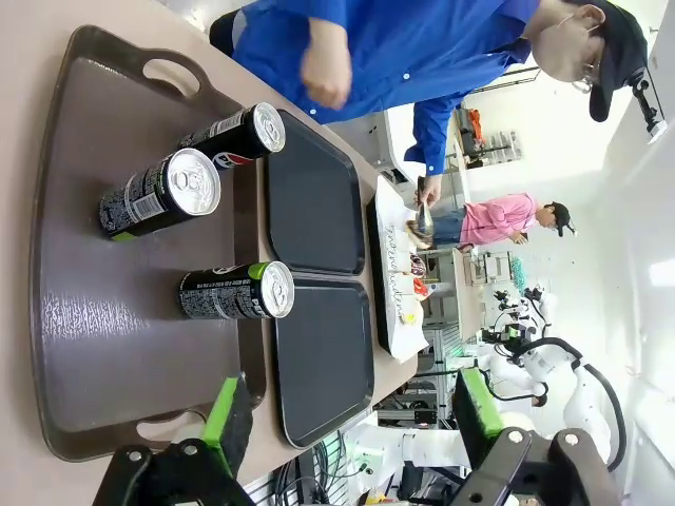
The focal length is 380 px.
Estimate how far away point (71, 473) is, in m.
0.228
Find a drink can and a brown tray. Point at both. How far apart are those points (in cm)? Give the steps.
Drink can: pixel (254, 290), depth ≈ 32.4 cm
Brown tray: pixel (120, 363), depth ≈ 29.8 cm
Gap in the image plane ≈ 14.2 cm
Depth gap = 32.4 - 29.8 = 2.6 cm
Total distance = √(gap in the image plane² + depth gap²) = √(14.2² + 2.6²) = 14.4 cm
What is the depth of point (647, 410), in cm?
269.2
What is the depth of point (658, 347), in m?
2.728
